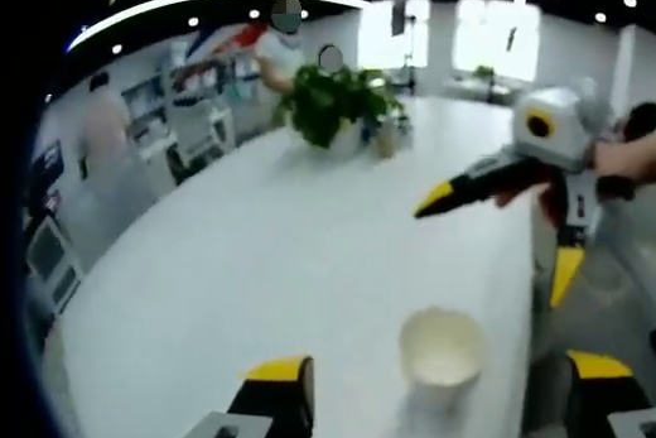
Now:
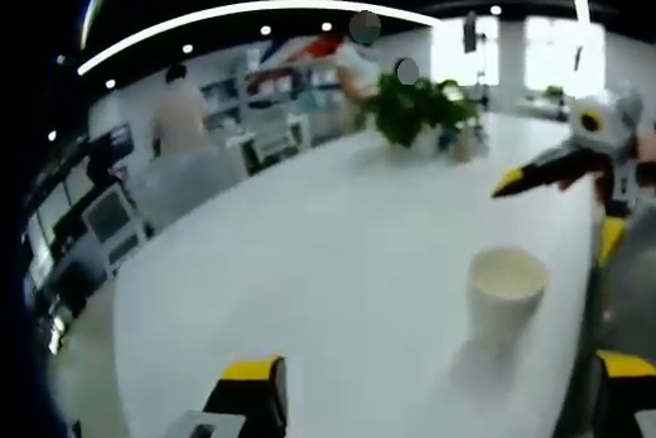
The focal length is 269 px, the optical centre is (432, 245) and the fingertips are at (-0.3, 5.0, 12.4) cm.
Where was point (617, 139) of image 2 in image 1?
[574, 149]
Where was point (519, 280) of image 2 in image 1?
[455, 355]
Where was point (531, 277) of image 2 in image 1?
[469, 350]
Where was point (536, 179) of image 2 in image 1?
[470, 195]
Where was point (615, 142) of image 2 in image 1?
[571, 152]
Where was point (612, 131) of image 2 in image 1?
[568, 139]
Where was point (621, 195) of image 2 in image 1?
[578, 218]
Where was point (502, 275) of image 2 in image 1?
[436, 342]
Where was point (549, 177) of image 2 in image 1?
[485, 192]
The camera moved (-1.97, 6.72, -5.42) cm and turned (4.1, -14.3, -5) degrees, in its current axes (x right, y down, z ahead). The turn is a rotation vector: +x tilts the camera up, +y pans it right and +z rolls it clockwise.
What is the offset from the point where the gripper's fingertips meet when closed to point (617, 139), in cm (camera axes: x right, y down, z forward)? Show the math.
In image 1: (574, 149)
Lens distortion: too large to triangulate
Depth by eye: about 21.6 cm
Right of the camera: about 19.3 cm
Down from the camera: about -11.0 cm
Offset = (right, down, depth) - fingertips = (19.3, -11.0, 21.6) - (-0.3, 5.0, 12.4) = (19.6, -16.0, 9.2) cm
Would the fingertips close on that exact spot? no
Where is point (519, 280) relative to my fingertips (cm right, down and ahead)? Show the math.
In image 1: (455, 355)
Lens distortion: small
With the camera's turn undone = (455, 355) rotated by (-4.1, 14.3, 5) degrees = (516, 389)
Parallax in y = 389 - 280 = 109 px
Pixels from centre = 389 - 245 = 144 px
Depth = (focal length * move down - pixels from centre * move ahead) / parallax = (269 * 6.72 - 144 * (-5.42)) / 109 = (1807.68 - (-780.48)) / 109 = 2588.16 / 109 = 23.7 cm
Right of the camera: about 8.0 cm
Down from the camera: about 3.3 cm
Offset = (right, down, depth) - fingertips = (8.0, 3.3, 23.7) - (-0.3, 5.0, 12.4) = (8.3, -1.7, 11.3) cm
Would the fingertips close on that exact spot? no
